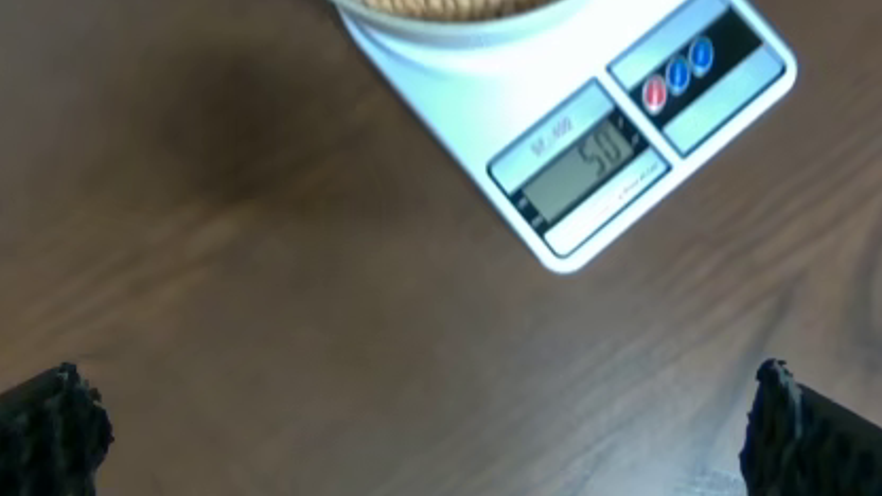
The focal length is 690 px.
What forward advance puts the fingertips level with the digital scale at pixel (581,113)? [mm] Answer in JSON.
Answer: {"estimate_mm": 231}
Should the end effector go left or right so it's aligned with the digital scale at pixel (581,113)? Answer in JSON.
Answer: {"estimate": "right"}
